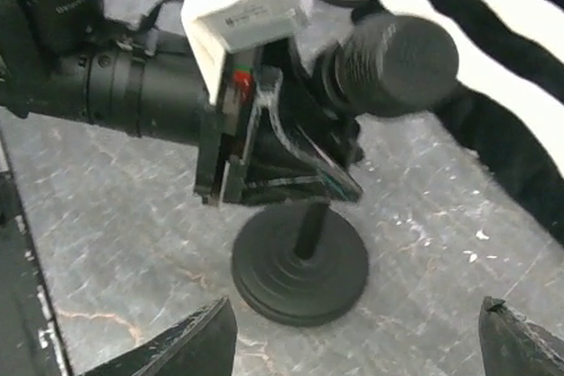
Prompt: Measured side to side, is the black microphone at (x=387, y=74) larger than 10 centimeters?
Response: Nope.

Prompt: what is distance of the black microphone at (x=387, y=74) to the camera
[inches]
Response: Around 9.0 inches.

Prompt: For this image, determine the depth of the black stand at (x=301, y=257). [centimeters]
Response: Around 46.0 centimeters.

